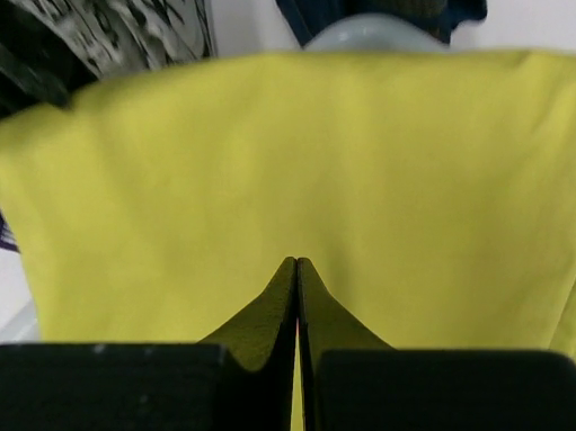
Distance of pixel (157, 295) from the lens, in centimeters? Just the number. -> 21.5
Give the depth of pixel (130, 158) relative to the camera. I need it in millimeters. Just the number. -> 198
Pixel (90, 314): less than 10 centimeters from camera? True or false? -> False
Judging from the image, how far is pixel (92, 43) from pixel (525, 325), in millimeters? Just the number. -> 238
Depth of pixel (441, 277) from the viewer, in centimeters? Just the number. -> 18.0
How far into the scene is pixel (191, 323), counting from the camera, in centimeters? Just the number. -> 21.6
